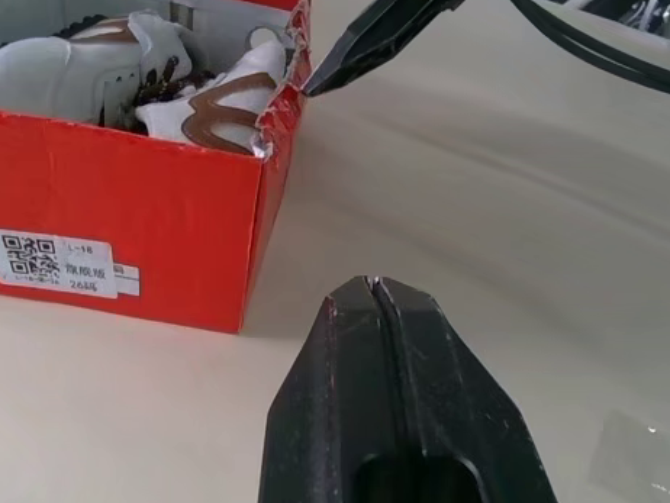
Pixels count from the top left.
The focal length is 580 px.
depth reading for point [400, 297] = 8.3 cm
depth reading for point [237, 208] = 19.3 cm
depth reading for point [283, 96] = 22.5 cm
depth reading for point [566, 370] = 25.9 cm
